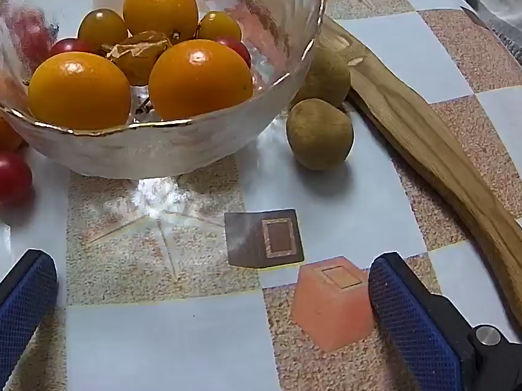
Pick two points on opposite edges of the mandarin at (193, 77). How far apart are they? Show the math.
Actual span ~ 3.3 cm
Opposite edges: (148, 90), (244, 63)
Span in pixels = sqrt((244 - 148)**2 + (90 - 63)**2) = 100 px
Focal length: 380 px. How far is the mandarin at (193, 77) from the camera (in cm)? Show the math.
Distance = focal length * actual span / span in pixels = 380 * 3.3 / 100 = 12.5 cm
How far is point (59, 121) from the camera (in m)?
0.116
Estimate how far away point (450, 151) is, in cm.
12.4
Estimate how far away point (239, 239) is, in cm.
12.0
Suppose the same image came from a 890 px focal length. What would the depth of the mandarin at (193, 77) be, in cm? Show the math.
Distance = focal length * actual span / span in pixels = 890 * 3.3 / 100 = 29.4 cm
